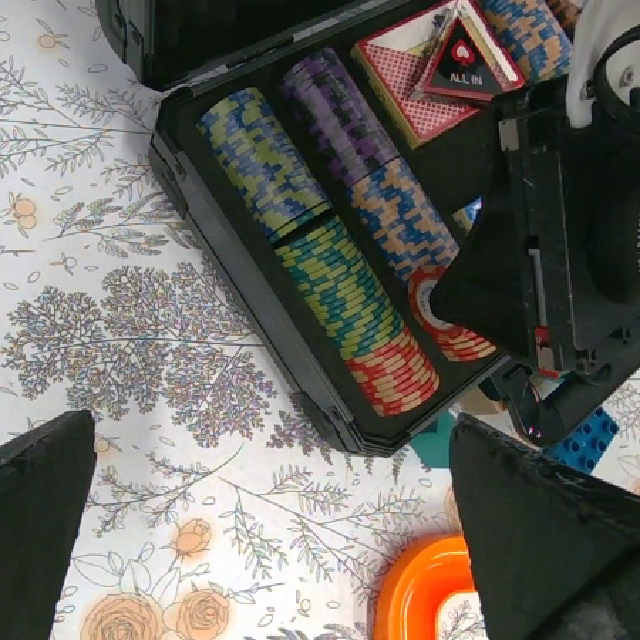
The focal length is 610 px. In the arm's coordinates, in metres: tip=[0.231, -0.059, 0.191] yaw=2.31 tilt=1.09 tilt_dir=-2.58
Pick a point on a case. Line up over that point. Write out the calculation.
Case: at (174, 39)
Spot straight below the gripper: (158, 444)
Gap right in the image ≈ -0.012 m (as if seen from straight overhead; perspective puts the point's pixel right of the landing spot)
Gap up in the image ≈ 0.176 m
Image right, in the arm's axes = (cos(yaw), sin(yaw)) = (cos(2.31), sin(2.31)) = (-0.674, 0.739)
Image up, in the arm's axes = (-sin(yaw), cos(yaw)) = (-0.739, -0.674)
Move = gap right × image right + gap up × image up = -0.012 × (-0.674, 0.739) + 0.176 × (-0.739, -0.674) = (-0.122, -0.127) m
New position = tip + move = (0.231, -0.059) + (-0.122, -0.127) = (0.109, -0.186) m
Distance to move = √((-0.122)² + (-0.127)²) = 0.176 m
Lined up to begin with (within 0.02 m)? 0.176 ≥ 0.02, so no
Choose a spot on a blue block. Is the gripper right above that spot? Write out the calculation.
Blue block: at (580, 451)
Spot straight below the gripper: (158, 444)
Gap right in the image ≈ 0.273 m
Gap up in the image ≈ -0.001 m
Image right, in the arm's axes = (cos(yaw), sin(yaw)) = (cos(2.31), sin(2.31)) = (-0.674, 0.739)
Image up, in the arm's axes = (-sin(yaw), cos(yaw)) = (-0.739, -0.674)
Move = gap right × image right + gap up × image up = 0.273 × (-0.674, 0.739) + (-0.001) × (-0.739, -0.674) = (-0.183, 0.202) m
New position = tip + move = (0.231, -0.059) + (-0.183, 0.202) = (0.048, 0.143) m
Distance to move = √((-0.183)² + 0.202²) = 0.273 m
Lined up (within 0.02 m)? 0.273 ≥ 0.02, so no
